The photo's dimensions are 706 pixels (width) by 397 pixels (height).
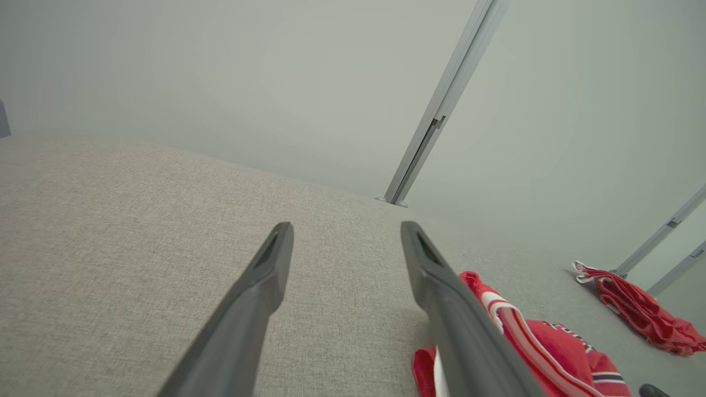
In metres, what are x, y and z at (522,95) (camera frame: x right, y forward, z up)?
(0.418, 0.658, 0.236)

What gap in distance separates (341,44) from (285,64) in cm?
12.3

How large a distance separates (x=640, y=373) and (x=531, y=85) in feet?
1.96

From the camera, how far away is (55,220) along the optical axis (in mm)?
214

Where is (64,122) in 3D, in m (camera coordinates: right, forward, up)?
(-0.627, 0.567, 0.152)

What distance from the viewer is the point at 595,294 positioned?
43.9 centimetres

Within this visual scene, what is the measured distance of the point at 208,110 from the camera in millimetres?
594

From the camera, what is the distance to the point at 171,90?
564mm

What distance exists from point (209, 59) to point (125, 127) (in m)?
0.25

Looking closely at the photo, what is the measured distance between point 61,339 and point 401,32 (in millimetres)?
648

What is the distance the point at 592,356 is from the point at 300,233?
290mm

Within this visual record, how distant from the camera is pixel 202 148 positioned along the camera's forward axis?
63.5 centimetres

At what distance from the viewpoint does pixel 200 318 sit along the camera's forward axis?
0.19 m

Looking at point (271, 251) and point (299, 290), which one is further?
point (299, 290)

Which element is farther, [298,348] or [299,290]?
[299,290]

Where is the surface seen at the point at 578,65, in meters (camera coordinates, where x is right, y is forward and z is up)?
(0.543, 0.629, 0.304)

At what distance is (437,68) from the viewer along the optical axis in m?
0.61

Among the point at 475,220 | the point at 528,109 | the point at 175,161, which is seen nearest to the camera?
the point at 175,161

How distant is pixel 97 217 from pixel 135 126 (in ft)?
1.56

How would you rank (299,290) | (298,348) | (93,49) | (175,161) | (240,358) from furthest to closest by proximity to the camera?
(93,49), (175,161), (299,290), (298,348), (240,358)

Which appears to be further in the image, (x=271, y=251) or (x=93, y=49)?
(x=93, y=49)

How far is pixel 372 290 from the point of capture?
25.9 centimetres

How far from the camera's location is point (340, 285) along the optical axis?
0.25 m
